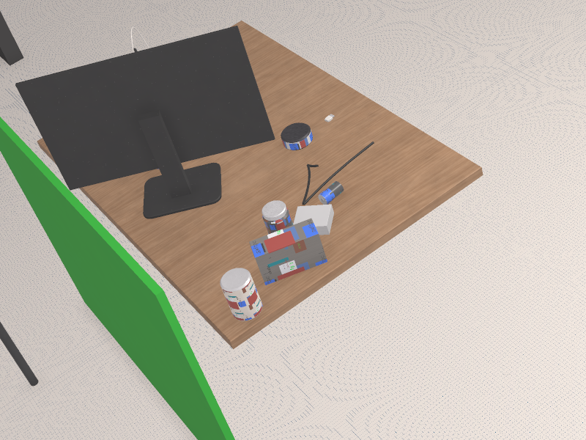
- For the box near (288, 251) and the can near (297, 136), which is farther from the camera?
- The can
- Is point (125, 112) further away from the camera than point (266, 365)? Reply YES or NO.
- NO
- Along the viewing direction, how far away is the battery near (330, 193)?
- 2.70 m
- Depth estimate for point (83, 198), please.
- 4.12 m
